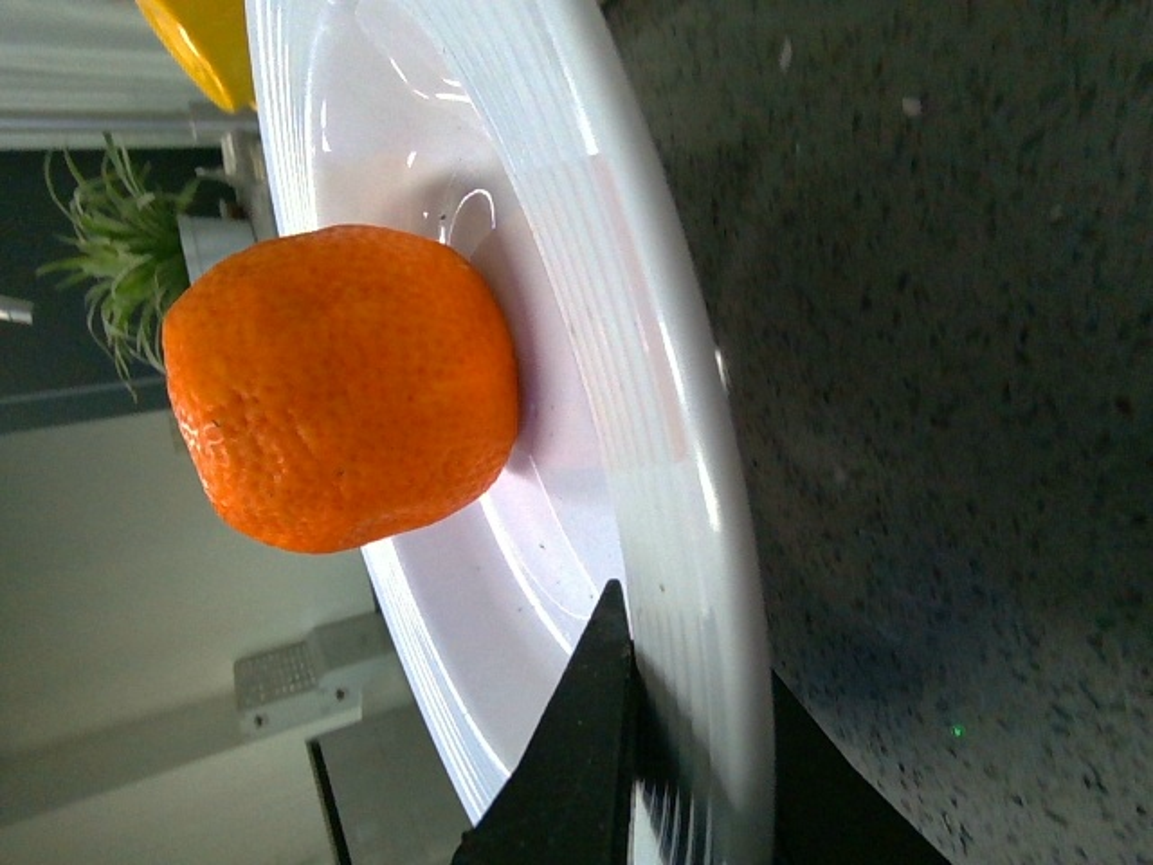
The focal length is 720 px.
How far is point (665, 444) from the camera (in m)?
0.063
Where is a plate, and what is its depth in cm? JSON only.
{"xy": [635, 361], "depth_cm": 6.2}
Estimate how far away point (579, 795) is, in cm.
6.3
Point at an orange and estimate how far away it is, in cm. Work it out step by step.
Location: (332, 382)
Edge pixels: (182, 434), (510, 333)
Size in pixels = √((510 - 182)² + (434 - 333)²) = 343 px
Physical size ≈ 6.5 cm
Distance from the camera = focal length · physical size / size in pixels = 720 · 6.5 / 343 = 13.6 cm
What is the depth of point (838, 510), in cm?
15.9
